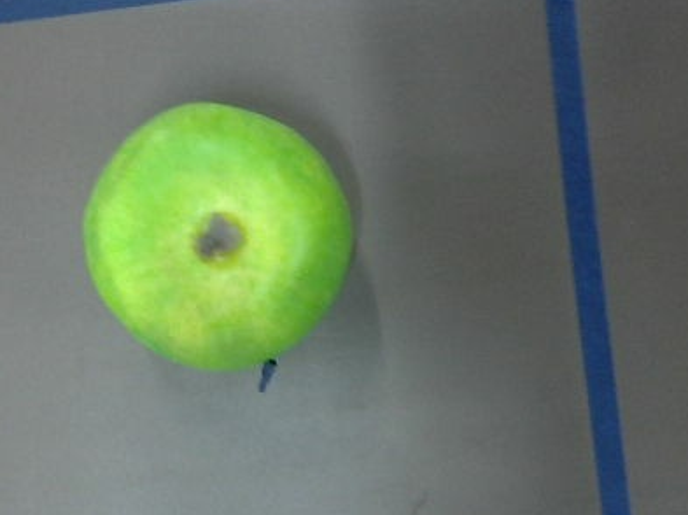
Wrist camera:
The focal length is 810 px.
Operator: Find the depth of the green apple.
Robot: approx. 21.8 cm
Operator: Estimate the green apple's real width, not how big it looks in the image.
Robot: approx. 7.4 cm
